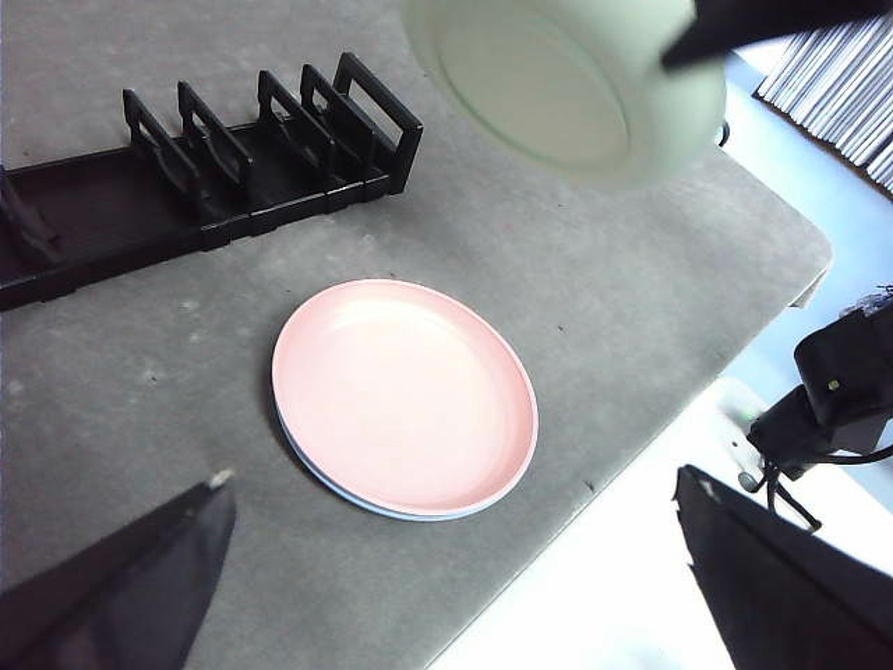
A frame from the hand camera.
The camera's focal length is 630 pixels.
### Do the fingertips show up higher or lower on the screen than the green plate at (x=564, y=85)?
Lower

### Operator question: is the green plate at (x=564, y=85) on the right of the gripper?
Yes

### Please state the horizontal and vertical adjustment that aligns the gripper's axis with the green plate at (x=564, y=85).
Right by 2.2 inches, up by 3.0 inches

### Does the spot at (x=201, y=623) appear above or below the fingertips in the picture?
Below

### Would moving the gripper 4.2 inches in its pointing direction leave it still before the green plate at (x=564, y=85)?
Yes

